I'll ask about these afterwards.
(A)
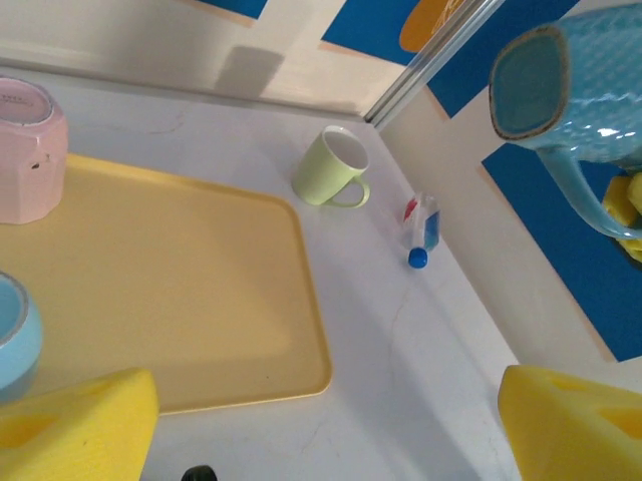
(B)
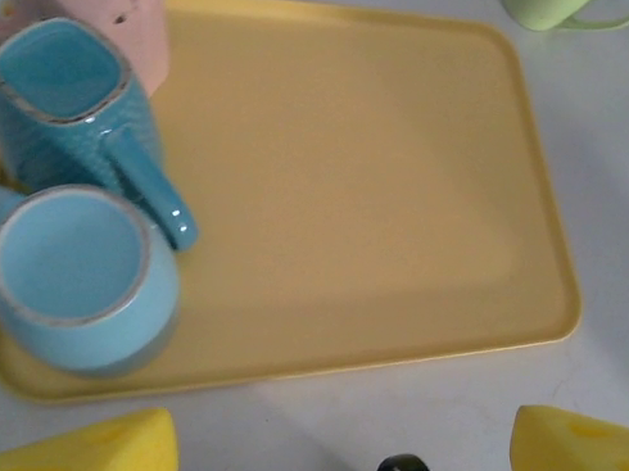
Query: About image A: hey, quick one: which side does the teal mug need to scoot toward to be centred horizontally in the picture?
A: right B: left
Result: B
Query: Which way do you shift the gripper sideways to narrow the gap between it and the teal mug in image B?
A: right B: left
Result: B
